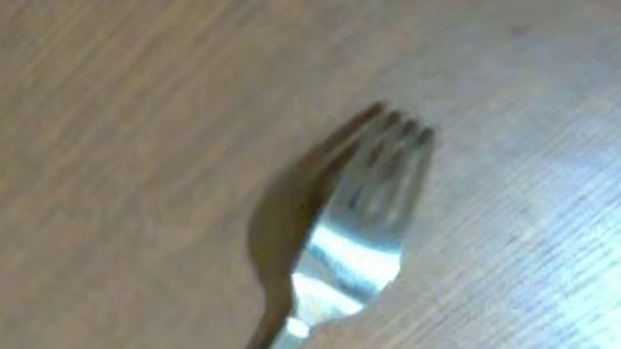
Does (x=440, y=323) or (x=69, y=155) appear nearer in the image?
(x=69, y=155)

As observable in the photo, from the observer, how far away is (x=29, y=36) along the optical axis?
0.208 metres

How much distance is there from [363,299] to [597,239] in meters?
0.076

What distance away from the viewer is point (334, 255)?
21.9cm

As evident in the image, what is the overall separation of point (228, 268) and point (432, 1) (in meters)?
0.101

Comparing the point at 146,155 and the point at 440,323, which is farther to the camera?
the point at 440,323

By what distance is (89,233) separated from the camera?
0.220m

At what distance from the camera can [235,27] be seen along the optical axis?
0.715ft

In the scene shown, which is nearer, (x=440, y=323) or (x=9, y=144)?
(x=9, y=144)

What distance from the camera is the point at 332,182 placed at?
0.229m

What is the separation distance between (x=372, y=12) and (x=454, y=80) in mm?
32

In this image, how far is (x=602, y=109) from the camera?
0.238 metres

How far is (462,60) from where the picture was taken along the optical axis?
0.230 m

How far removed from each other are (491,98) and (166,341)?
0.411ft

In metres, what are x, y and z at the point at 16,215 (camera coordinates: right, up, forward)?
(-0.093, -0.013, 0.216)

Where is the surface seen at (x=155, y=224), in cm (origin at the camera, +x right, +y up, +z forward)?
(-4.9, -1.6, 22.3)

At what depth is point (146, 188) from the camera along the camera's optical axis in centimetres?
22.1

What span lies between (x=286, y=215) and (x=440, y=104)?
5.7cm

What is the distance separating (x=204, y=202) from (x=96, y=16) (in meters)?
0.066

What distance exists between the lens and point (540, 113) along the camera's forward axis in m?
0.236

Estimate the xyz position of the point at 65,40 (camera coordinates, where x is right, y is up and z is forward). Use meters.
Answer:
(-0.074, 0.041, 0.210)
